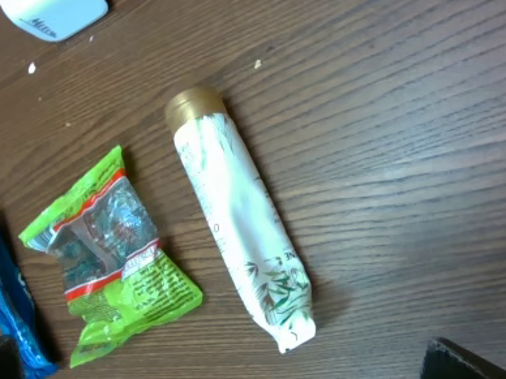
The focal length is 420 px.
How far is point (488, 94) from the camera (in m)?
0.27
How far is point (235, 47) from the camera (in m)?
0.35
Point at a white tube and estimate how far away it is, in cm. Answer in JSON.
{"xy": [265, 266], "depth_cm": 30.0}
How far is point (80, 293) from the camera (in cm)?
38.9
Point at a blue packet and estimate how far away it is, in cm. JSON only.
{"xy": [7, 293], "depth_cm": 45.4}
